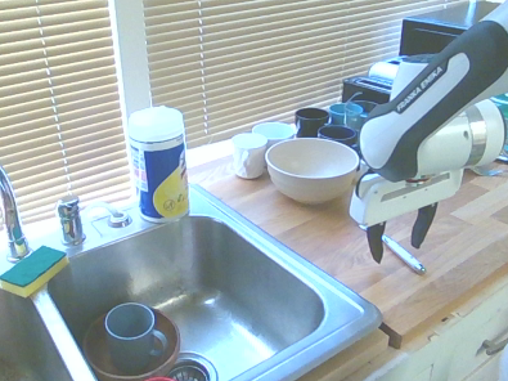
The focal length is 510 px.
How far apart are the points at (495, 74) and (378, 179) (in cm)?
30.6
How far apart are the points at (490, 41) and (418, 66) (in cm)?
21.0
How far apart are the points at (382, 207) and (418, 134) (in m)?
0.233
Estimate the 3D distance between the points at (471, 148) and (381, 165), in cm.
10.9
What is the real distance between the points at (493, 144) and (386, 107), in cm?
14.1
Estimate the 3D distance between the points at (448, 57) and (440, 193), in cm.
36.9
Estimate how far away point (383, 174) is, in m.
0.639
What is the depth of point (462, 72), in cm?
50.8
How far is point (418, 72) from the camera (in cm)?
68.7
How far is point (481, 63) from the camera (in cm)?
48.6
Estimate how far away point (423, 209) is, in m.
0.839
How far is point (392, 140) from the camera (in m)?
0.609
